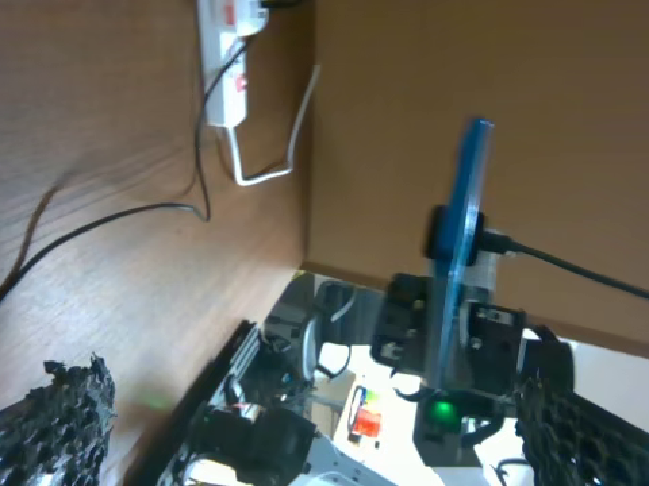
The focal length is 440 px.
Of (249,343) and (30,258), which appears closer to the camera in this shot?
(30,258)

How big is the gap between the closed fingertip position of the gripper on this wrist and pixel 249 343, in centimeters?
64.2

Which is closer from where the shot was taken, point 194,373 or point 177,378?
point 177,378

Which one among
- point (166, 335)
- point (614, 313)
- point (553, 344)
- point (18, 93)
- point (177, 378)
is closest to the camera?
point (18, 93)

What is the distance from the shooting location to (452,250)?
5.95 inches

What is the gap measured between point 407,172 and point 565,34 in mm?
340

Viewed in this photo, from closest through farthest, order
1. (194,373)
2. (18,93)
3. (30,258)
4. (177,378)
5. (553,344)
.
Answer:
1. (18,93)
2. (30,258)
3. (553,344)
4. (177,378)
5. (194,373)

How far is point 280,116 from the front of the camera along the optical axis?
730 millimetres

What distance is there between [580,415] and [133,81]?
412 millimetres

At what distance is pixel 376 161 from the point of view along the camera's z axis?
2.893 ft

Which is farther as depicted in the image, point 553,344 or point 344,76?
point 344,76

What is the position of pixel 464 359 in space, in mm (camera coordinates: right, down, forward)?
(86, 72, 271)

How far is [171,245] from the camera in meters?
0.483

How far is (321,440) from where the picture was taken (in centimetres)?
54.8

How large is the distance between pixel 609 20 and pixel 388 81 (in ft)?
1.153

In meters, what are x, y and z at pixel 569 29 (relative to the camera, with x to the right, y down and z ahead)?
(0.387, -0.338, 0.686)

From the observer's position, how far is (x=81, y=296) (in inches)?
14.45

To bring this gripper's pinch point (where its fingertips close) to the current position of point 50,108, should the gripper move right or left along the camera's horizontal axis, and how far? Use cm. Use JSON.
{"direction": "left", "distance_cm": 19.4}

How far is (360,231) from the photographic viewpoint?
96.1 centimetres

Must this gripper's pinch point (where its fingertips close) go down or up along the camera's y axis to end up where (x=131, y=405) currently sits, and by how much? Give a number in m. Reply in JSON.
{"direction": "down", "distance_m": 0.138}

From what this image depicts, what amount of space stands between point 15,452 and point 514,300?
93.4 centimetres

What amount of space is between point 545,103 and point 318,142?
425 millimetres

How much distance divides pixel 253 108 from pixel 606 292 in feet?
2.366

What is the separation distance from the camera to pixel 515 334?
0.990ft

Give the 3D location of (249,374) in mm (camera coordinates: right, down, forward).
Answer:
(-125, 220, 730)

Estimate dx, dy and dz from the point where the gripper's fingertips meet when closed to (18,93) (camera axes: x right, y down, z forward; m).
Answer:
(-0.199, -0.132, 0.189)

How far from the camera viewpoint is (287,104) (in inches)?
29.44
